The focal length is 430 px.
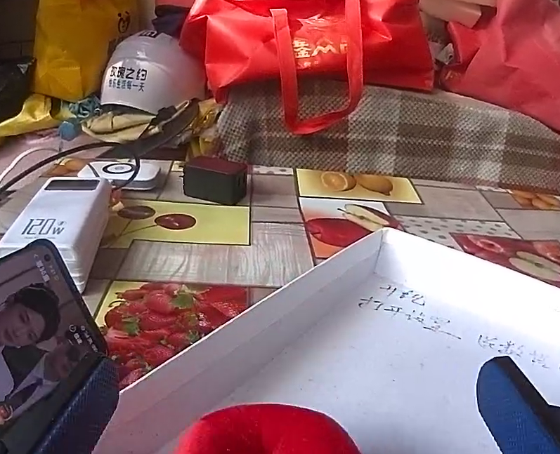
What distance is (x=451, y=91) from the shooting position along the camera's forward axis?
76.2 cm

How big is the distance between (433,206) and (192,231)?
301mm

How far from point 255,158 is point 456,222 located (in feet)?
1.166

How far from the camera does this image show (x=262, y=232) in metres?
0.408

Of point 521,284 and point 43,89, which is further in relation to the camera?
point 43,89

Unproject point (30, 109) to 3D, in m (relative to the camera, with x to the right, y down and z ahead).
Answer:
(-0.480, -0.229, 0.711)

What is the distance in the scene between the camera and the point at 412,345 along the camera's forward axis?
0.262m

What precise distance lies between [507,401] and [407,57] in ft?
2.205

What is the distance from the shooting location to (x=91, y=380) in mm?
91

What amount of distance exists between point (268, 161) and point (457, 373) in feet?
1.741

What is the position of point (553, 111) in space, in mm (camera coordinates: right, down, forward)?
(469, -206, 622)

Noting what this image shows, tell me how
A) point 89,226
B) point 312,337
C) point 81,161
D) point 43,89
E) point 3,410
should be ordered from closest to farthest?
point 3,410
point 312,337
point 89,226
point 81,161
point 43,89

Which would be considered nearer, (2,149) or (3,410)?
(3,410)

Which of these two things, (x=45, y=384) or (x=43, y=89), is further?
(x=43, y=89)

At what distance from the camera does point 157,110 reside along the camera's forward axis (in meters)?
0.751

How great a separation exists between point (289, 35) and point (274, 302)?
0.516 metres

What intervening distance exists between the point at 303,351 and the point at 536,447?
7.28 inches

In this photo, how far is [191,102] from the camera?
2.566 ft

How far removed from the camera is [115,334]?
0.817ft

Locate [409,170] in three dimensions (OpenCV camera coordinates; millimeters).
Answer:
(219, -98, 711)

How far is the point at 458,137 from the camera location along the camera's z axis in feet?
2.246

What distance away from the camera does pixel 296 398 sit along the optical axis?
0.213 metres

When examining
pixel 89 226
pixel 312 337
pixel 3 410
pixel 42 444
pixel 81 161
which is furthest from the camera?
pixel 81 161
